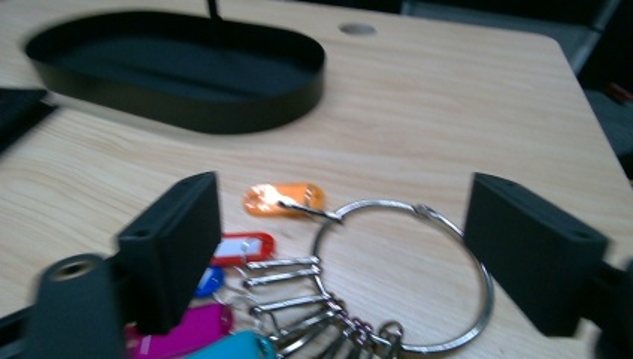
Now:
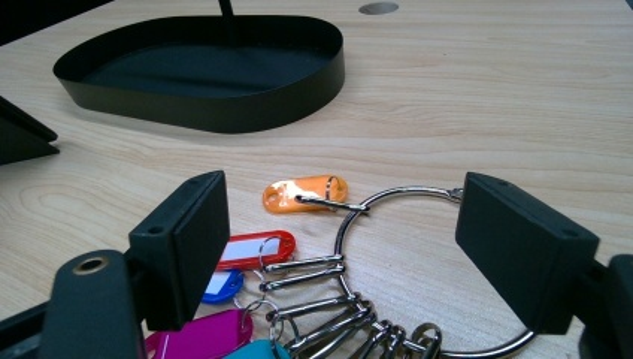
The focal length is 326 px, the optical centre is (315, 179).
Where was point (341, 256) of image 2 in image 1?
[317, 259]
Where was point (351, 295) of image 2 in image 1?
[325, 294]
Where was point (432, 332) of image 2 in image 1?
[394, 329]
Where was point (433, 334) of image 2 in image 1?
[396, 330]
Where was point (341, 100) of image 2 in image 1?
[319, 114]
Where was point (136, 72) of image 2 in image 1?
[112, 61]
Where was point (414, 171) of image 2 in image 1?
[384, 186]
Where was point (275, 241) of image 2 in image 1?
[256, 242]
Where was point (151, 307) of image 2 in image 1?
on the gripper
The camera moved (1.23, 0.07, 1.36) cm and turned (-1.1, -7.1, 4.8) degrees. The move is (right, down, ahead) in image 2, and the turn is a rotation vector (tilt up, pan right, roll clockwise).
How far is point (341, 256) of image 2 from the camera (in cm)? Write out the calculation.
Same point in image 1: (317, 259)
Lens distortion: small
Without the rotation = (317, 259) rotated by (1.1, 7.1, -4.8) degrees = (364, 251)
Parallax in x = 364 − 341 = 23 px
Pixels from centre = 364 − 315 = 49 px
Depth = (focal length × move right − pixels from centre × move ahead) ÷ parallax = (326 × 1.23 − 49 × 1.36) ÷ 23 = (400.98 − 66.64) ÷ 23 = 334.34 ÷ 23 = 14.5 cm
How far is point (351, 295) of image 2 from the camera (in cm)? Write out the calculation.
Same point in image 1: (325, 294)
Lens distortion: small
Without the rotation = (325, 294) rotated by (1.1, 7.1, -4.8) degrees = (375, 286)
Parallax in x = 375 − 351 = 24 px
Pixels from centre = 375 − 315 = 60 px
Depth = (focal length × move right − pixels from centre × move ahead) ÷ parallax = (326 × 1.23 − 60 × 1.36) ÷ 24 = (400.98 − 81.6) ÷ 24 = 319.38 ÷ 24 = 13.3 cm
